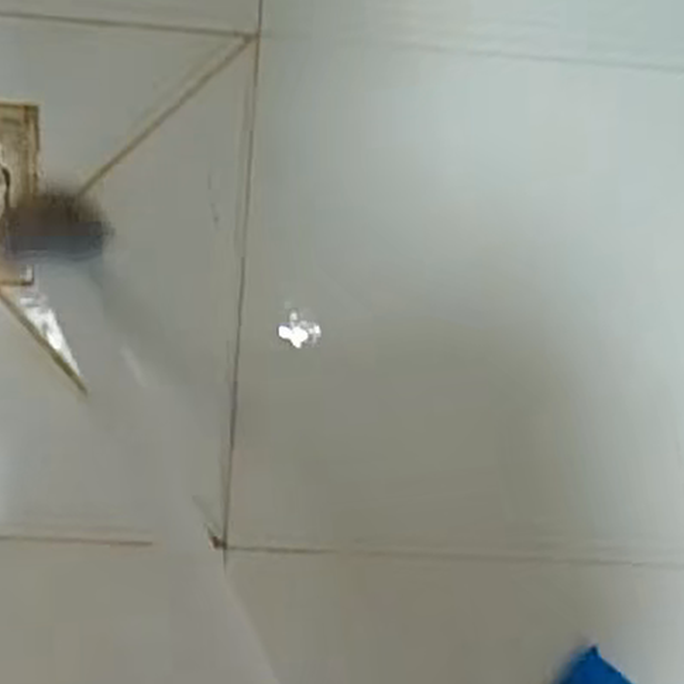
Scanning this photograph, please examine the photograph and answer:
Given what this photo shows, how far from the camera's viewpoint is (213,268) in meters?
0.598

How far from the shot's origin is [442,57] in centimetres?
67.0

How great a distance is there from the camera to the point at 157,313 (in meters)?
0.601

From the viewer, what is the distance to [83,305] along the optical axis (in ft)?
1.956

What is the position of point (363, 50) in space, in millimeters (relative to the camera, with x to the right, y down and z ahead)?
(13, -187, 669)

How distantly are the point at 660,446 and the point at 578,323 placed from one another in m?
0.090

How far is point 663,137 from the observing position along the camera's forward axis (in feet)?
2.131

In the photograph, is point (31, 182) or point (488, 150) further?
point (488, 150)

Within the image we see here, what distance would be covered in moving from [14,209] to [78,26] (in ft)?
0.356

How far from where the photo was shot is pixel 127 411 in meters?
0.608

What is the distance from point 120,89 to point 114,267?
0.329 feet

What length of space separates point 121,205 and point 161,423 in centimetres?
12.9

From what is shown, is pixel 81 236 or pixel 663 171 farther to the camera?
pixel 663 171

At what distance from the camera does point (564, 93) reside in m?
0.662

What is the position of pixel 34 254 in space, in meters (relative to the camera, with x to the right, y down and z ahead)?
(-0.176, -0.050, 0.589)

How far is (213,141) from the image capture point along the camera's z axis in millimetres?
588

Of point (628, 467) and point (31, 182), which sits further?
point (628, 467)

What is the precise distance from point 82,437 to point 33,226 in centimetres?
12.6

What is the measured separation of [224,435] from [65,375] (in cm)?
9.9

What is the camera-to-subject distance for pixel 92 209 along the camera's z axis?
0.587 meters

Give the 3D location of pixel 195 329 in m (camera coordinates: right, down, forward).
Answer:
(-0.085, -0.008, 0.603)
